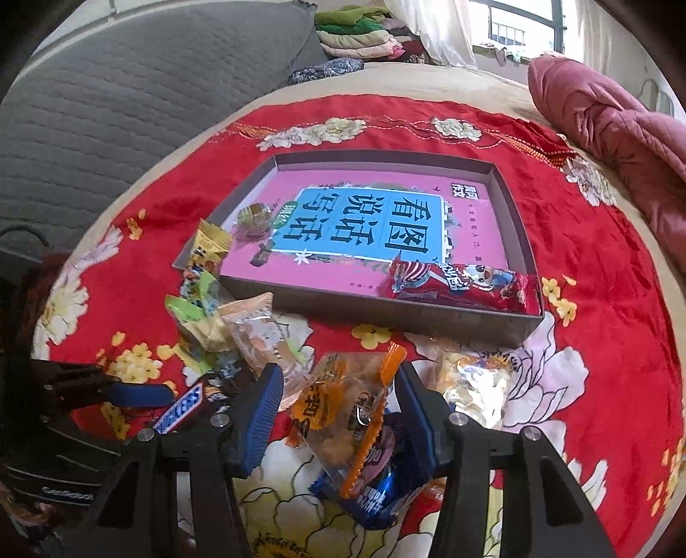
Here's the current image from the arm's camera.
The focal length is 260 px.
Q: The surface at (x=296, y=90) or the surface at (x=412, y=508): which one is nearer the camera?
A. the surface at (x=412, y=508)
B. the surface at (x=296, y=90)
A: A
Q: Is the surface at (x=487, y=130) nearer to the camera than the surface at (x=362, y=216), or the other way round?
A. the surface at (x=487, y=130)
B. the surface at (x=362, y=216)
A: B
Q: The surface at (x=316, y=337): less than 0.1 m from camera?
A. Yes
B. No
A: B
Q: Which is farther away in this picture, the surface at (x=184, y=241) or the surface at (x=197, y=240)?
A. the surface at (x=184, y=241)
B. the surface at (x=197, y=240)
A: A
